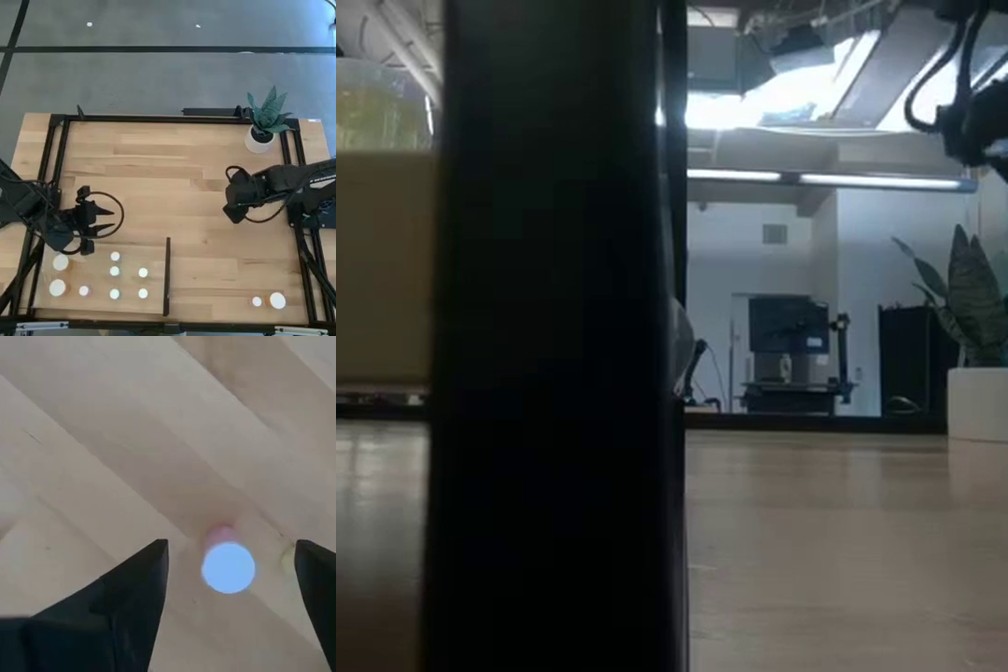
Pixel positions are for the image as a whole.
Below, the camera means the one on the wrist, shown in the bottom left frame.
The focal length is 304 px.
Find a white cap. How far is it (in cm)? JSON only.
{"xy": [228, 568], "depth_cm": 15.4}
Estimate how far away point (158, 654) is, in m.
0.227
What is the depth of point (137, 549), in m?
0.219
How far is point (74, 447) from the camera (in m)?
0.211
